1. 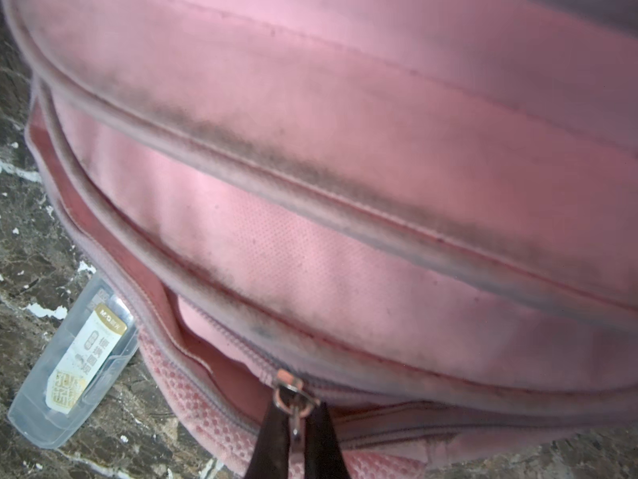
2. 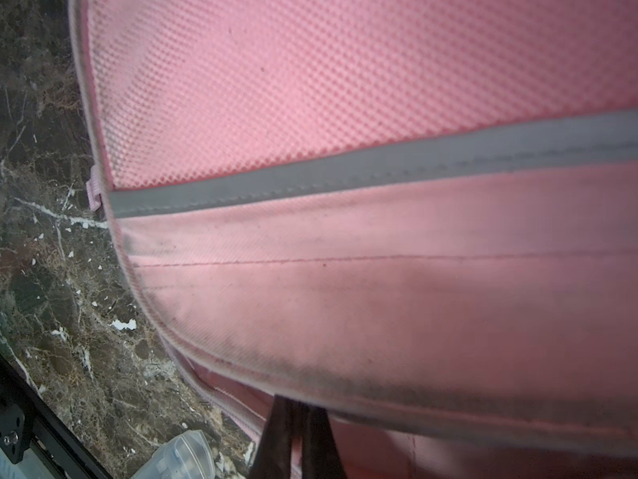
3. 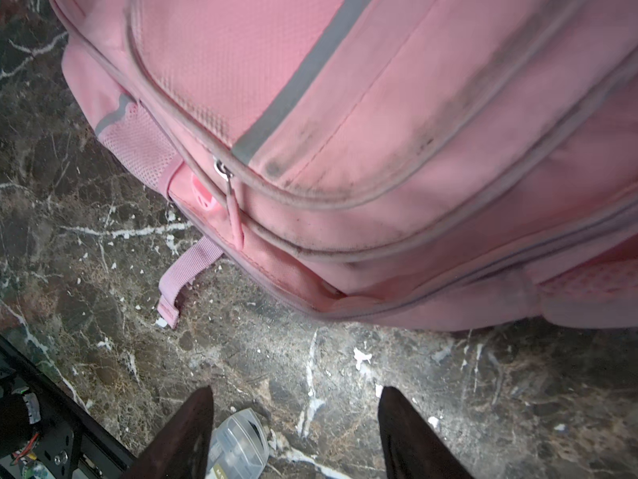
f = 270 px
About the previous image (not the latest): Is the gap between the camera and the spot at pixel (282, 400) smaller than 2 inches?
No.
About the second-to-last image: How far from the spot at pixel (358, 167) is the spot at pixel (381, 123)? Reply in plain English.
The distance from the spot at pixel (381, 123) to the spot at pixel (358, 167) is 0.4 inches.
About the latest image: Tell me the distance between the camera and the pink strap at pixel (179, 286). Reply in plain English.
Relative to the camera, the pink strap at pixel (179, 286) sits at a depth of 8.1 inches.
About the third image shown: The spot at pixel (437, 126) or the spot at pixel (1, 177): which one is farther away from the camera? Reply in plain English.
Ranking the spot at pixel (437, 126) and the spot at pixel (1, 177) by depth, the farther comes out as the spot at pixel (1, 177).
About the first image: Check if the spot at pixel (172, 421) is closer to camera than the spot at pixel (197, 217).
No.
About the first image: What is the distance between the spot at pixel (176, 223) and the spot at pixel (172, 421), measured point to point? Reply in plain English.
The spot at pixel (172, 421) lies at a distance from the spot at pixel (176, 223) of about 6.1 inches.
